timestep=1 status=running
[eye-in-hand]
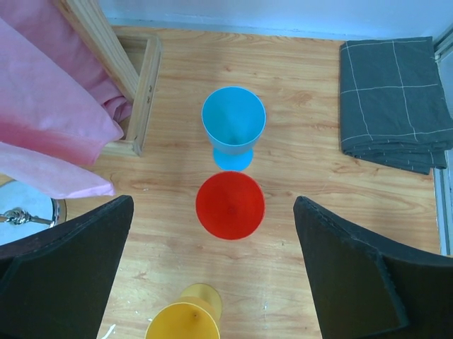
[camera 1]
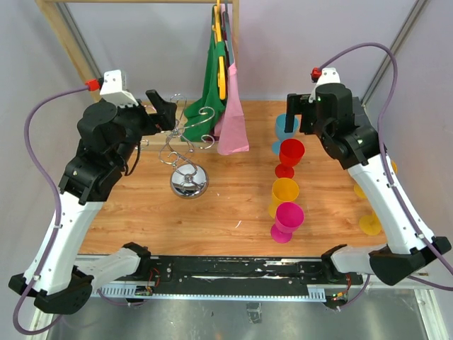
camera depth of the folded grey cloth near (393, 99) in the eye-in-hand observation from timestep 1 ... 51.2cm
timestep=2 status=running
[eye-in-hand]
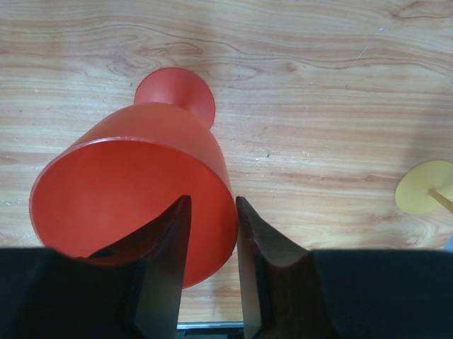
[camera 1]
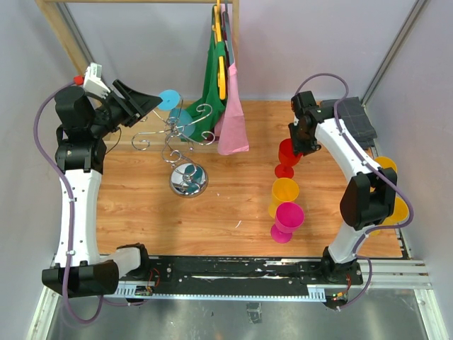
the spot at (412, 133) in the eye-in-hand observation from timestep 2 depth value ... 28.9cm
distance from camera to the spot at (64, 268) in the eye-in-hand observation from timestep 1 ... 8.8cm
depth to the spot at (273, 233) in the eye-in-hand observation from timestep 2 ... 9.5cm
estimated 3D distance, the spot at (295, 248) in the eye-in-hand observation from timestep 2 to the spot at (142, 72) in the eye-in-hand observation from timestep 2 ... 21.3cm
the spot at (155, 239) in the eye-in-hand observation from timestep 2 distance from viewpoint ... 8.8cm
